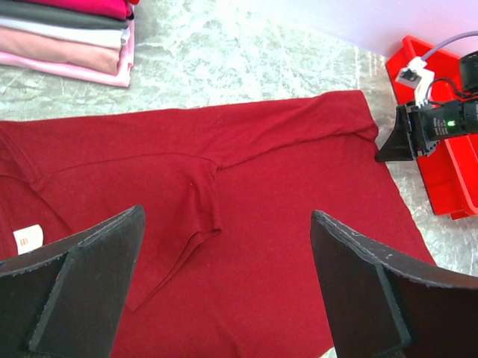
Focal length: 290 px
I need the distance between the fingertips and the fabric @ 229,180. Report lengths in inches. Just the number. 10.8
what's the forward distance to the white label @ 28,238 from the fingertips along the gripper's axis
Report lengths in inches. Just the number. 2.5
Should you shift left or right to be lined up with the white label @ 28,238? left
